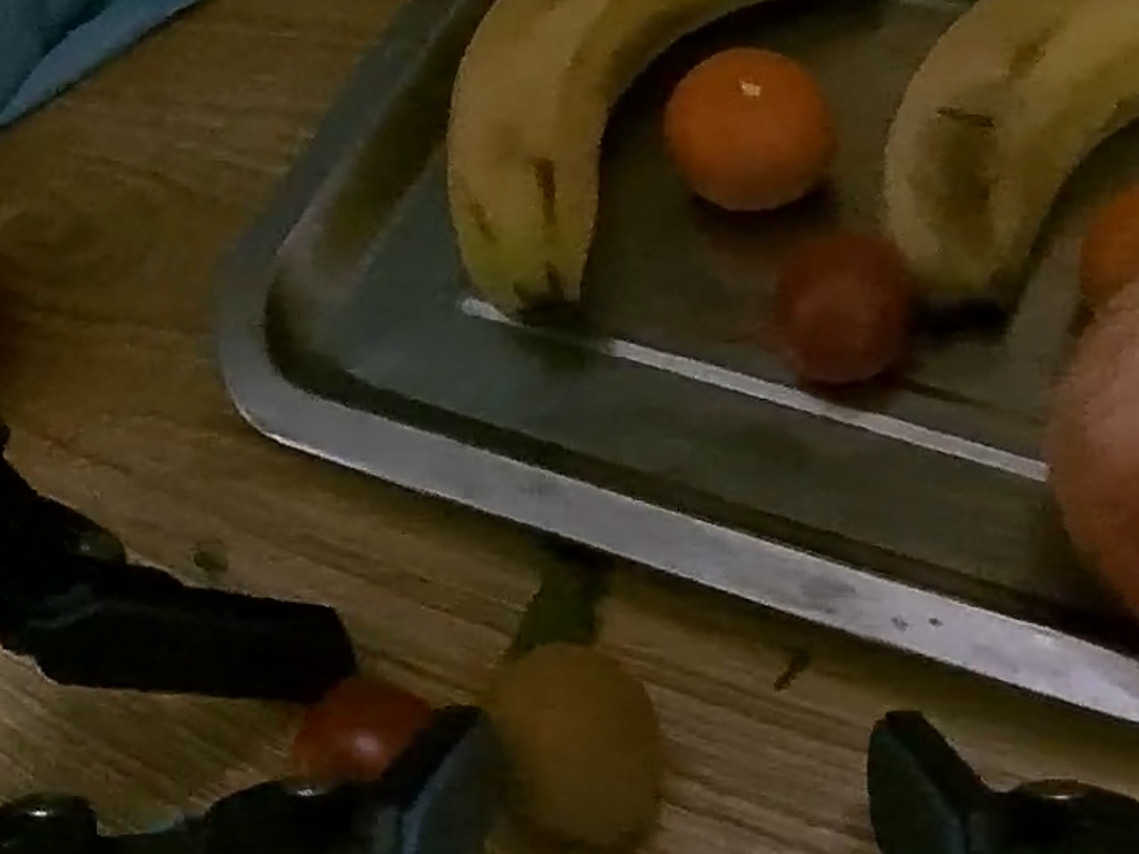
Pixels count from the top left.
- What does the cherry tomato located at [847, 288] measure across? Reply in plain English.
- I'd say 0.9 inches.
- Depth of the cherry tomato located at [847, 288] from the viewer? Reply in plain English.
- The depth is 7.9 inches.
